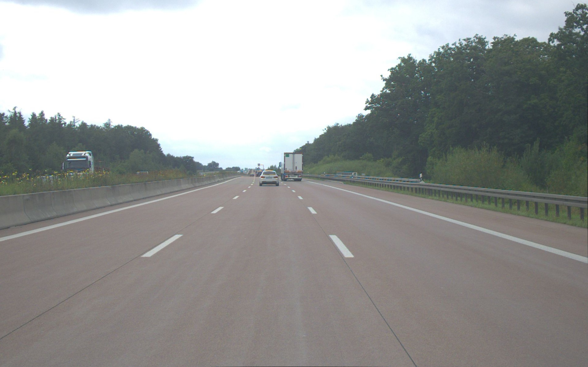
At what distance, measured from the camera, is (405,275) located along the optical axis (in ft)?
49.4

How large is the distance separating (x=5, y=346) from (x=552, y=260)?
10958 millimetres

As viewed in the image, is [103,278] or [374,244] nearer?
[103,278]

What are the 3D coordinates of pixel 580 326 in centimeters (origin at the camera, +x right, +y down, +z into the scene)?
(280, 142, 1020)

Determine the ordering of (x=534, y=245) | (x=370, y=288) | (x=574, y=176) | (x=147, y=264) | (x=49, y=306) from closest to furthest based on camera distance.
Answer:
(x=49, y=306) → (x=370, y=288) → (x=147, y=264) → (x=534, y=245) → (x=574, y=176)

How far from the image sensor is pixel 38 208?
97.0ft

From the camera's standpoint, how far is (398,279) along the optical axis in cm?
1448

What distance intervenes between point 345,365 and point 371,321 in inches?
99.6

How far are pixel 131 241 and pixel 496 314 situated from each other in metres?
11.7

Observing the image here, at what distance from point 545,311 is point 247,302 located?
11.0 ft

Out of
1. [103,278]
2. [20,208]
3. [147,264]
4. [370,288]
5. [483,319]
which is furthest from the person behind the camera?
[20,208]

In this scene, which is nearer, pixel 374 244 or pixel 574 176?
pixel 374 244

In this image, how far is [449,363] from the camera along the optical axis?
8.23 m

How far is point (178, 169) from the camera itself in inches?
2848

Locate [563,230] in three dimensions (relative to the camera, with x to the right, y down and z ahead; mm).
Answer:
(6679, 1241, 25776)

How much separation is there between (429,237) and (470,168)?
4218 cm

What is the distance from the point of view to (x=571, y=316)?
1096cm

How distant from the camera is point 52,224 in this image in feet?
90.2

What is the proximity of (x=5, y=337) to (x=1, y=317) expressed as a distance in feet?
4.01

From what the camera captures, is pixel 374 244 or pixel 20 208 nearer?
pixel 374 244

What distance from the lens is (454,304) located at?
472 inches

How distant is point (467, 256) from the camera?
18397 millimetres

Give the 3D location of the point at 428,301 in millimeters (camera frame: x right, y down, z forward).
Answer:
(1586, 1398, 12153)
